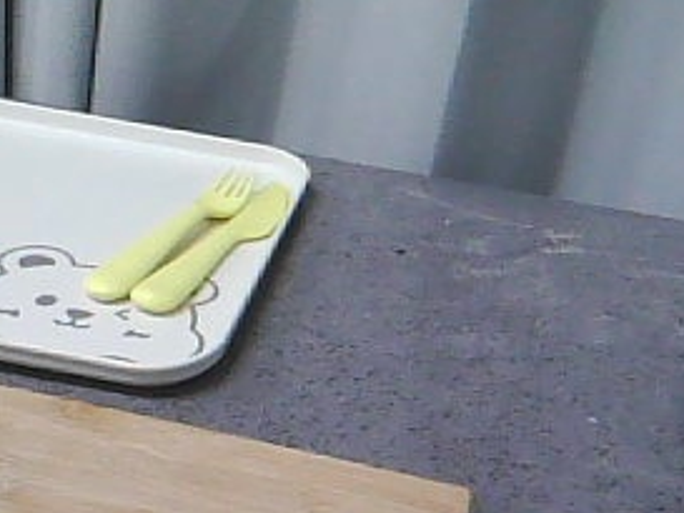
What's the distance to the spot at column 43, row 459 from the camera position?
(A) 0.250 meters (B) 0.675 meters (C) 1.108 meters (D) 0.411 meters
(D)

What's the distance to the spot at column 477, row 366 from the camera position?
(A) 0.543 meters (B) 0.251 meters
(A)

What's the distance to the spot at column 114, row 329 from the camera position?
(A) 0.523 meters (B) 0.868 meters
(A)

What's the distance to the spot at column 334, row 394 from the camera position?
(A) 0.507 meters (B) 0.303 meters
(A)

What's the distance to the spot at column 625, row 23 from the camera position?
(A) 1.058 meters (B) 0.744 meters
(B)

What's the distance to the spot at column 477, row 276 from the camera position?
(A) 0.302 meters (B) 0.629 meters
(B)

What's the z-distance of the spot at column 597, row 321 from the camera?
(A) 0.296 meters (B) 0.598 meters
(B)

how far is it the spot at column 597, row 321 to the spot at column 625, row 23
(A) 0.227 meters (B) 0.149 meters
(A)

